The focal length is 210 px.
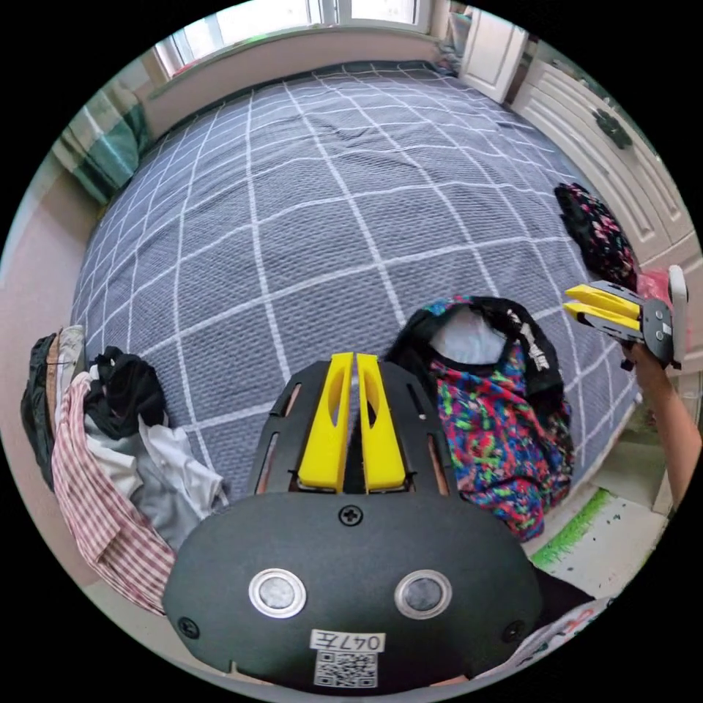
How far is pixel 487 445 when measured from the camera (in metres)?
0.247

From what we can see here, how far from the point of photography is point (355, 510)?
50 millimetres

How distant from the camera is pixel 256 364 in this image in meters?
0.264

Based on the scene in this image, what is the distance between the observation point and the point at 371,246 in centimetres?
28.8

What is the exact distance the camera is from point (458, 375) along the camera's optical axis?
253 millimetres

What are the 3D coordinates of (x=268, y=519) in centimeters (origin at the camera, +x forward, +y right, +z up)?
(4.4, -2.4, -4.7)

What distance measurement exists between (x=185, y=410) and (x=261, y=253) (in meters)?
0.275

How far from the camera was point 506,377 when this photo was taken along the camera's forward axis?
10.02 inches

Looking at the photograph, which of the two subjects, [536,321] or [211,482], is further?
[536,321]

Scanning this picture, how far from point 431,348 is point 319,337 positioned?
0.150m

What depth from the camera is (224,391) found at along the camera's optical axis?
0.260m

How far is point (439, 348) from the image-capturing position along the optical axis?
0.877 ft

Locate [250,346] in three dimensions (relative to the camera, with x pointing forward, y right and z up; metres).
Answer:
(0.266, -0.145, 0.013)

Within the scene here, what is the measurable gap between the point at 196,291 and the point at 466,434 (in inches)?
18.63

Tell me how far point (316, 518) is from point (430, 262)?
1.091ft

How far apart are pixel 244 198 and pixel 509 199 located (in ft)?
1.840

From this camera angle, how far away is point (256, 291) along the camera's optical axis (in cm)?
27.5

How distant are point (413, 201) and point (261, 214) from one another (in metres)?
0.270

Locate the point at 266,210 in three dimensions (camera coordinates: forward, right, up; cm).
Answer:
(29.2, -15.6, 25.9)

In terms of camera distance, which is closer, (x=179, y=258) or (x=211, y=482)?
(x=211, y=482)

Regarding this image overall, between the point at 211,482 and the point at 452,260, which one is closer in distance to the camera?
the point at 211,482
